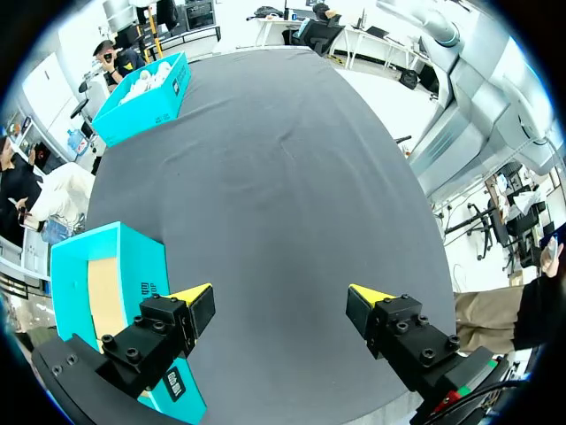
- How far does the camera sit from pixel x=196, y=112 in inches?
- The camera is 18.5 inches from pixel x=196, y=112.
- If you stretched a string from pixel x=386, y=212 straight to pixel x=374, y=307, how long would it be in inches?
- 14.3 inches or so.
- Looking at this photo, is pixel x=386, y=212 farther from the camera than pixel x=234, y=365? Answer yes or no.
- Yes
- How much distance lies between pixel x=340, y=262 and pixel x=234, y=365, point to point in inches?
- 11.0 inches
